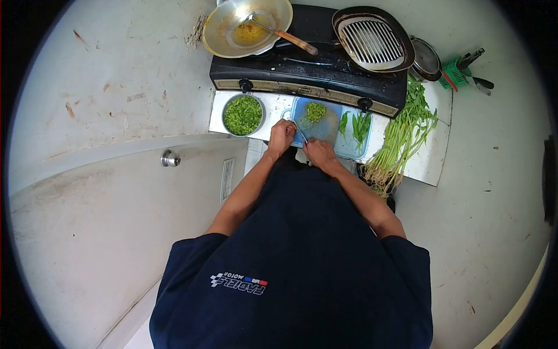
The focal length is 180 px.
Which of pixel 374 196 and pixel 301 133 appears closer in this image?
pixel 374 196

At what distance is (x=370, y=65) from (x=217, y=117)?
0.63m

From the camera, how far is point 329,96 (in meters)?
0.55

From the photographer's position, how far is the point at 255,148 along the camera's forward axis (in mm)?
1659

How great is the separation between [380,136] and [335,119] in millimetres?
204

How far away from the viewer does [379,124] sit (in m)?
0.61

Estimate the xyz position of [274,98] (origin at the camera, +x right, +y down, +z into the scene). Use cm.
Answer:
(-3.6, -32.3, 64.7)

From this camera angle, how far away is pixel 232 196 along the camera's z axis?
430 mm

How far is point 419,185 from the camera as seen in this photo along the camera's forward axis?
760mm

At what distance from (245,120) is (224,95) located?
18.3cm

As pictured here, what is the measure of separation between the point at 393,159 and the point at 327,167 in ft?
1.08

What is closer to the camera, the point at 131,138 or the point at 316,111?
the point at 131,138

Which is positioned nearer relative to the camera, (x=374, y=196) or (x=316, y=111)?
(x=374, y=196)

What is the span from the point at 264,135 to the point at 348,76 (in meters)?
0.39

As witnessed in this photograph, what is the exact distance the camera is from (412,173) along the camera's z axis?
0.64 metres

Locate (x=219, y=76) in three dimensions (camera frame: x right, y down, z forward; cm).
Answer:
(-23.3, -38.3, 54.1)

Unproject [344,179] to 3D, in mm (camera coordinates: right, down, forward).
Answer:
(169, -5, 474)

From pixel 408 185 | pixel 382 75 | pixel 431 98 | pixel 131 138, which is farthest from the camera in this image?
pixel 408 185

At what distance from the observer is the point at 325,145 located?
58.1 cm

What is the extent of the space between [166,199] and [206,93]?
18.86 inches

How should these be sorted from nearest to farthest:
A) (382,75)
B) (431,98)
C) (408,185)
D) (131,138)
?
(131,138)
(382,75)
(431,98)
(408,185)

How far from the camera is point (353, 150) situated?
2.115 feet

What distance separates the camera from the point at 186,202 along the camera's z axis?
755mm
